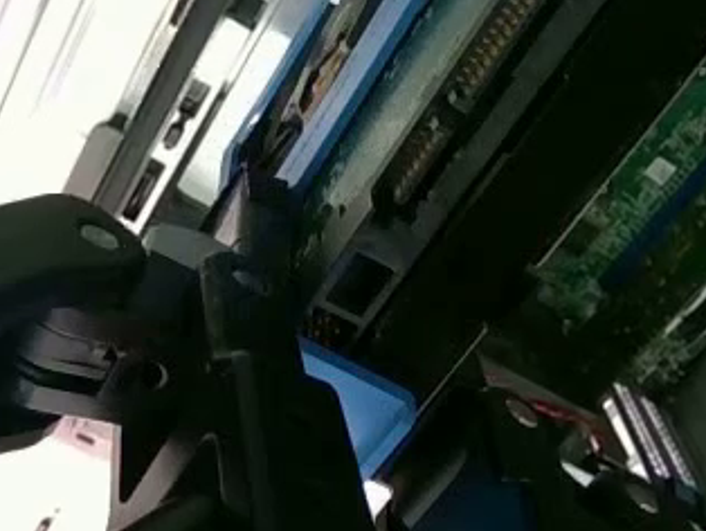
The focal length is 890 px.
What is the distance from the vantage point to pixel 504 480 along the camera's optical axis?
0.112m

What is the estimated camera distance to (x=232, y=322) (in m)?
0.107

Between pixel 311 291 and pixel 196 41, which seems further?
pixel 196 41

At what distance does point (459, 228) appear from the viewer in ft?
0.410

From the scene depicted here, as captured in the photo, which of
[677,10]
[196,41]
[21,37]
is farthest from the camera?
[21,37]

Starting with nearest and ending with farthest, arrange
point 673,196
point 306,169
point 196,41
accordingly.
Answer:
point 306,169, point 196,41, point 673,196

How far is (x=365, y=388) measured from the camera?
12.6cm

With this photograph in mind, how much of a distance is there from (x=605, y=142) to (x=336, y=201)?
42 millimetres

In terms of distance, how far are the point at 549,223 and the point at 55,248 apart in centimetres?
6.6

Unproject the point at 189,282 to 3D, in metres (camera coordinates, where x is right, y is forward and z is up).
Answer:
(-0.022, 0.121, -0.002)

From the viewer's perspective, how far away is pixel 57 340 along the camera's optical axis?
0.106 meters

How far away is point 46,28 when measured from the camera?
0.458m

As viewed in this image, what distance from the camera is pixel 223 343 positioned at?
0.103m

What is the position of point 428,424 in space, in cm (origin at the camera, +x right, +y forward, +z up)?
(1.1, 13.6, -2.4)

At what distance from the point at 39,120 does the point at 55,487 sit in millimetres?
270

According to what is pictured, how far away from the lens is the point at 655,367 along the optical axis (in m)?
0.551

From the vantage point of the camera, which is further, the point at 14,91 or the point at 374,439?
the point at 14,91

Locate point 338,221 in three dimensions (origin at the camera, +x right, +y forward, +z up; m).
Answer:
(-0.002, 0.135, 0.006)

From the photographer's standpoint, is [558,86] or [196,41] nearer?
[558,86]

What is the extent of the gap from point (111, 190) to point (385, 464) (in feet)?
0.691

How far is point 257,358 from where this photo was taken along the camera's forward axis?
0.331 ft

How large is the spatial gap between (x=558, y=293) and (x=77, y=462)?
0.339m

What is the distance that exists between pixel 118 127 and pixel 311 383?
412mm
